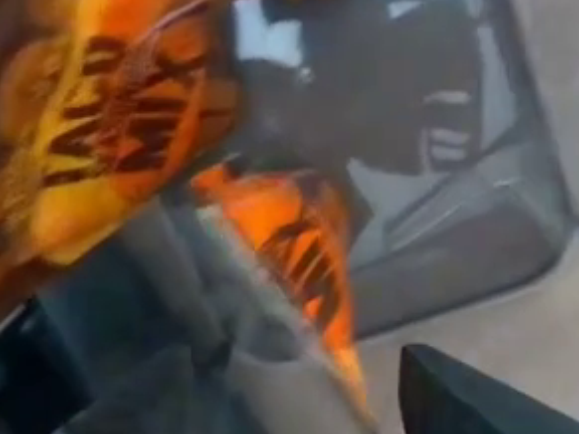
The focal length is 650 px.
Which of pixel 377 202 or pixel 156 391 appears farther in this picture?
pixel 377 202

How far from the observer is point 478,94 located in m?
0.204

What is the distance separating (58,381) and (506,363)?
15.5 cm

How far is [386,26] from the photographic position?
0.199 metres

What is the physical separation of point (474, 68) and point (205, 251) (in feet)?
0.338

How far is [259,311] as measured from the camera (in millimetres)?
229

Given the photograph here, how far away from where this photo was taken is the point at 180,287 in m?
0.228

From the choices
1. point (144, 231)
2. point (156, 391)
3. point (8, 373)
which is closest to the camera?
point (156, 391)

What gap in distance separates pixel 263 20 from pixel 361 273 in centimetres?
8.8

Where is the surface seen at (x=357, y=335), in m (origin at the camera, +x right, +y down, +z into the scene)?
(0.024, 0.042, 0.230)

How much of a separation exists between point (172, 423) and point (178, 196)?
5.44 inches

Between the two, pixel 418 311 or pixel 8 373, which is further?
pixel 418 311

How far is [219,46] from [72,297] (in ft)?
0.290

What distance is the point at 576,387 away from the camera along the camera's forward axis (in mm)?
233

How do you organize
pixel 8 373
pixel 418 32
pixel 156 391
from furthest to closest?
1. pixel 418 32
2. pixel 8 373
3. pixel 156 391

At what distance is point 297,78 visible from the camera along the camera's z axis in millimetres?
205

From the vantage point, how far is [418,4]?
197mm

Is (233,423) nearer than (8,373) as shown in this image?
No

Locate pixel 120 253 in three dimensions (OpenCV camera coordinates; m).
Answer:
(-0.060, 0.013, 0.224)

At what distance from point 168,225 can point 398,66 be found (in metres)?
0.091

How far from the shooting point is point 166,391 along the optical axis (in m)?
0.082

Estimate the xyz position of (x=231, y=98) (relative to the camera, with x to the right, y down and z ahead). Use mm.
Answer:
(-18, -36, 202)

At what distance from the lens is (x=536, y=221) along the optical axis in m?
0.215
